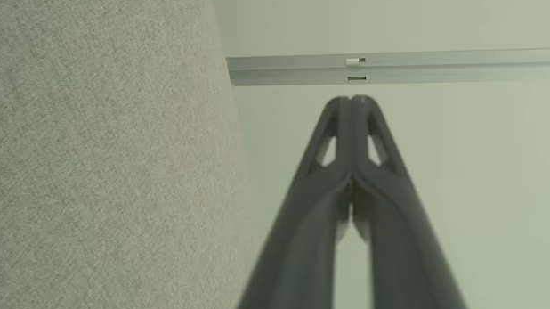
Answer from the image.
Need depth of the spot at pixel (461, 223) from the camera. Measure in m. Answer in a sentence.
The spot at pixel (461, 223) is at a depth of 0.944 metres.
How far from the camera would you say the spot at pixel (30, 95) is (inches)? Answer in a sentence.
The distance between the lens and the spot at pixel (30, 95) is 7.5 inches.
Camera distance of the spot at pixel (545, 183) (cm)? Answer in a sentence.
The camera is separated from the spot at pixel (545, 183) by 82.7 centimetres.
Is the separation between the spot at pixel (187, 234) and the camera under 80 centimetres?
Yes
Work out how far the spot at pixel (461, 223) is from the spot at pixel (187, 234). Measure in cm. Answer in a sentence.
The actual distance between the spot at pixel (461, 223) and the spot at pixel (187, 234) is close to 77.3 centimetres.
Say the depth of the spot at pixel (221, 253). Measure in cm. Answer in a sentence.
The camera is separated from the spot at pixel (221, 253) by 41.2 centimetres.
